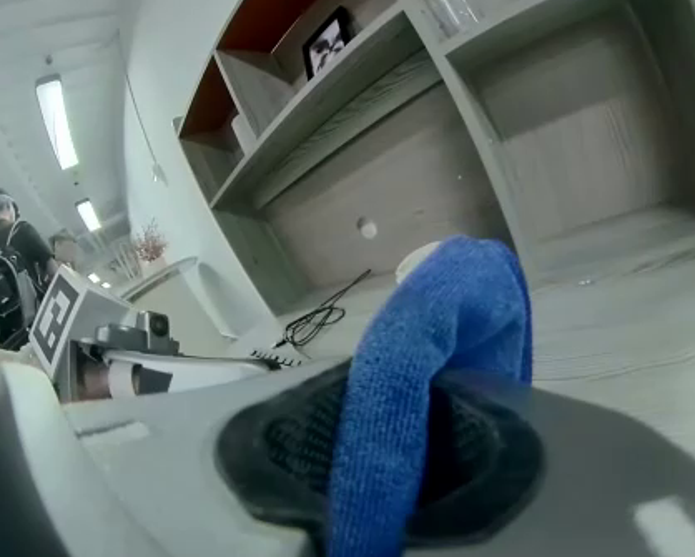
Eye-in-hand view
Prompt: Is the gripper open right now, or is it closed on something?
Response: The gripper looks closed on a piece of blue fabric.

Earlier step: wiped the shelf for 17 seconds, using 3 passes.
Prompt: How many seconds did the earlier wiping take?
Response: 17 seconds

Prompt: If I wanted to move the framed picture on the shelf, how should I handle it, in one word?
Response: Carefully

Prompt: Find the depth of the cloth at (423, 381). Answer in cm. Leave out the unit.
Response: 8.0

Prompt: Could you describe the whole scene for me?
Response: A dark gripper pad with a soft blue cloth draped over it is in front of a grey wood-grain shelving unit. A framed picture stands on an upper shelf, and a coiled black cable lies on the surface below. On the left, people can be seen in the background of a room with bright ceiling lights.

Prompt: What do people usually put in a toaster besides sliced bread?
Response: Bagels or frozen waffles

